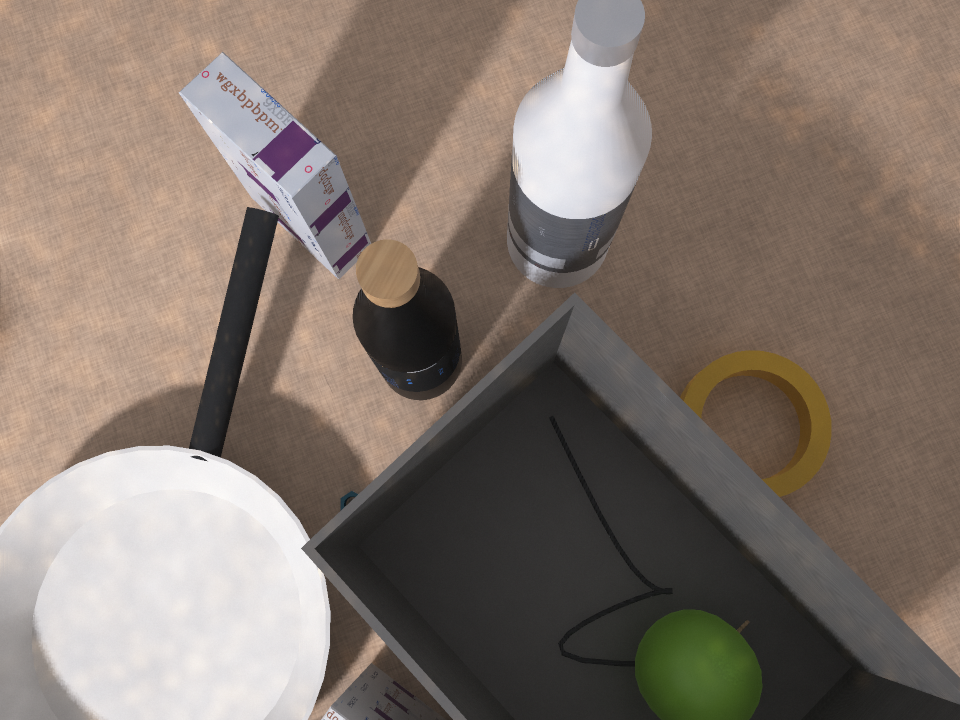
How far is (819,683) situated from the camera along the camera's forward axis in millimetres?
626

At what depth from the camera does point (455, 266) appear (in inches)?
27.03

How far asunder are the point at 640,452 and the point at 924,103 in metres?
0.350

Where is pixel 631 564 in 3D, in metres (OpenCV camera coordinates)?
(0.105, 0.141, 0.638)

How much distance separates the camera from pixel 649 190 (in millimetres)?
696

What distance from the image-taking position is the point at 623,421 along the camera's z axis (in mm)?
628

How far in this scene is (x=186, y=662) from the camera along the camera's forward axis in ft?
2.070

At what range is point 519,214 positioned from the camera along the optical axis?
0.580 metres

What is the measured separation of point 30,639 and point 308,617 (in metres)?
0.194

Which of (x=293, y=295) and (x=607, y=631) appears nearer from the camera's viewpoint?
(x=607, y=631)

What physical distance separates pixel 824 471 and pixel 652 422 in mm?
172

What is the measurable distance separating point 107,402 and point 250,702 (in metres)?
0.235

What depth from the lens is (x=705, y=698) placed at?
0.548 m

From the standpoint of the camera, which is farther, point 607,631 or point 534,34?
point 534,34

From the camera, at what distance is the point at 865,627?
521mm

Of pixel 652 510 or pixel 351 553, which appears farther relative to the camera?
pixel 652 510

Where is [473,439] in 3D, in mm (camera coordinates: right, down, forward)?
(-5, 57, 659)
